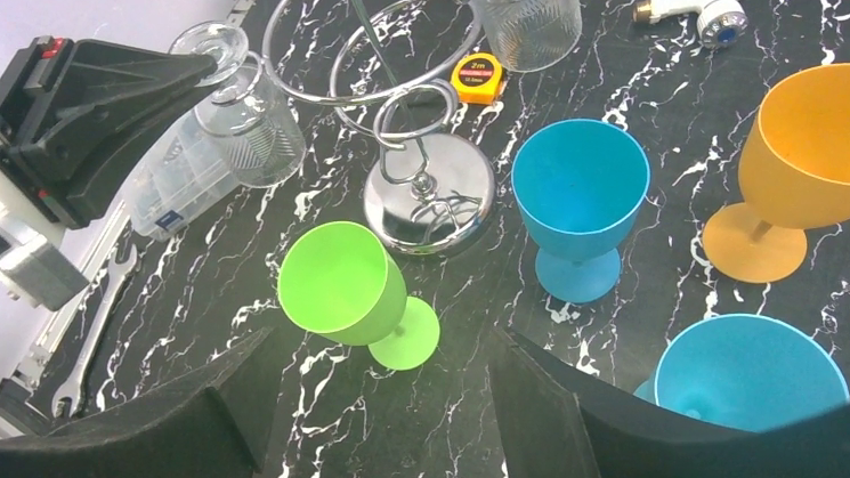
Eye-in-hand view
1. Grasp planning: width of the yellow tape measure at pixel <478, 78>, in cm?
The physical width of the yellow tape measure at pixel <478, 78> comes out to 5.7 centimetres.
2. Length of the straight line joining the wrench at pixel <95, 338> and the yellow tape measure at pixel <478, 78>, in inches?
The direct distance between the wrench at pixel <95, 338> and the yellow tape measure at pixel <478, 78> works out to 21.9 inches.
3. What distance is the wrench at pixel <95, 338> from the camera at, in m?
Measured from the camera, the wrench at pixel <95, 338> is 0.612 metres away.
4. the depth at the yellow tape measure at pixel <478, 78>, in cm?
The camera is separated from the yellow tape measure at pixel <478, 78> by 54.7 centimetres.
